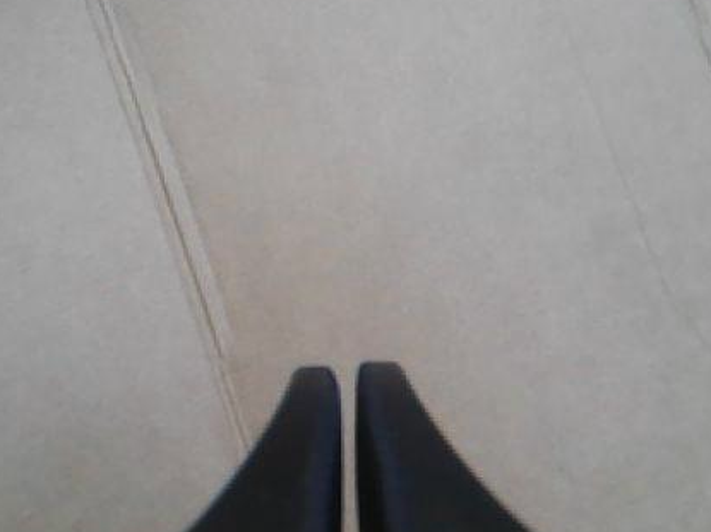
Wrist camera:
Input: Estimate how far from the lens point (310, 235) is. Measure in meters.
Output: 0.268 m
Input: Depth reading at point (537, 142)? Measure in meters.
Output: 0.272 m
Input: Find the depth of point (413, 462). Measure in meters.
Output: 0.090 m
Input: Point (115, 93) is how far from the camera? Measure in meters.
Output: 0.266 m
